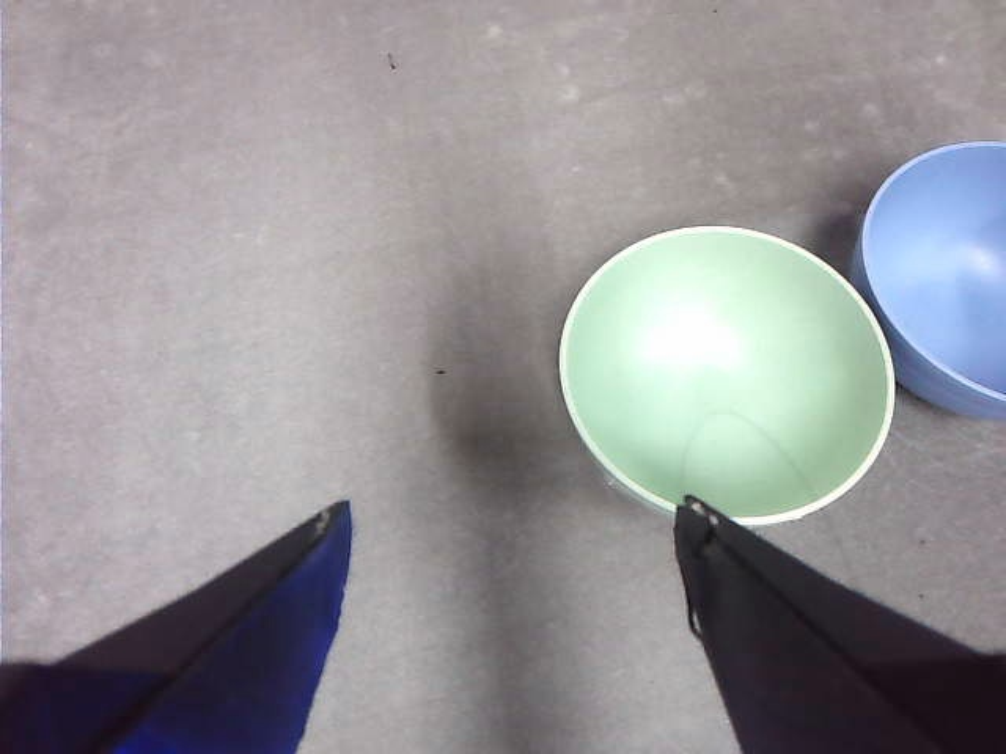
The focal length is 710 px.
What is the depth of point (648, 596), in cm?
36.4
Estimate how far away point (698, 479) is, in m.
0.37
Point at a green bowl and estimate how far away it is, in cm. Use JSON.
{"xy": [728, 369], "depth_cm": 39.9}
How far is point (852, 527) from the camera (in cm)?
37.1
